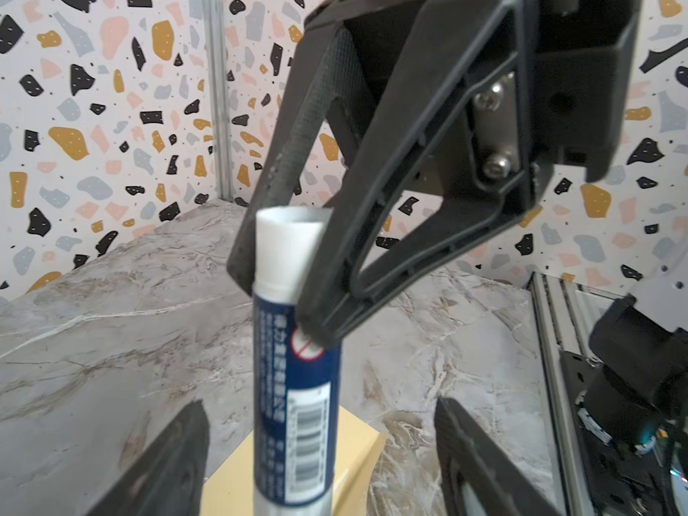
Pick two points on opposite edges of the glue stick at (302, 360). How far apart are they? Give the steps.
True size ≈ 2.2 cm
Edge pixels: (253, 361), (340, 360)
Apparent size = √((340 − 253)² + (361 − 360)²) = 87 px
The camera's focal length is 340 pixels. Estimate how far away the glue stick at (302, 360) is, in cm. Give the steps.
Distance from the camera = focal length × true size ÷ apparent size = 340 × 2.2 ÷ 87 = 8.6 cm
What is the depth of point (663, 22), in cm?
48.4
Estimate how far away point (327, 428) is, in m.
0.090
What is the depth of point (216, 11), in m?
0.713
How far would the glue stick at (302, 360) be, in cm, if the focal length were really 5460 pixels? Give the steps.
Distance from the camera = focal length × true size ÷ apparent size = 5460 × 2.2 ÷ 87 = 138.1 cm
